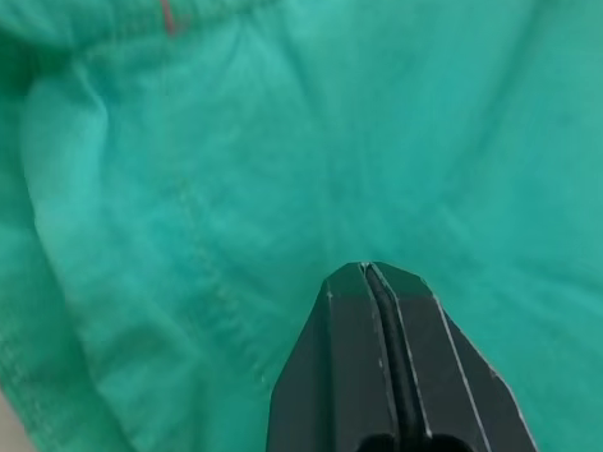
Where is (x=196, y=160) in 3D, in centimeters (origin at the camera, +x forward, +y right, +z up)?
(9.3, -1.9, 1.2)

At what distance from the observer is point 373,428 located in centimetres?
5.6

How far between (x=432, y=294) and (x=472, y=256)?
3.0cm

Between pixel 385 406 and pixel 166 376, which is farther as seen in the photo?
pixel 166 376

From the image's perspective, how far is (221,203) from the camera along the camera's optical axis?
9.3 cm

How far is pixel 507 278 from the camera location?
9.9 cm

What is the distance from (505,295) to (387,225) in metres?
0.027

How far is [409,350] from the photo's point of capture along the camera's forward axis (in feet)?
0.214

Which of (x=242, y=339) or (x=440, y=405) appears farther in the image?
(x=242, y=339)

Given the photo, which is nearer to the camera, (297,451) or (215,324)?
(297,451)

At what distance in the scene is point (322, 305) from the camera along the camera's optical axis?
0.243 feet

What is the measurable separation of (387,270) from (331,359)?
23 mm

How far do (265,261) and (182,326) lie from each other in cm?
1.9

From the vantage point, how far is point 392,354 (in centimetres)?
6.6

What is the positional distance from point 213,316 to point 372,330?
0.032 m

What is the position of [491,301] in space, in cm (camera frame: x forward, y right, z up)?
(9.8, 3.7, -1.5)

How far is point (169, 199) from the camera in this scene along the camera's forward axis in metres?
0.090

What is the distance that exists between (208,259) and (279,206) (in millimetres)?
17

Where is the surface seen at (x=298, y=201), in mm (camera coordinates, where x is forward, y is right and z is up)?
(98, -1, 5)

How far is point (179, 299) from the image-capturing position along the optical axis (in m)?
0.086

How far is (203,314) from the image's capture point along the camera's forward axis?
0.087 metres
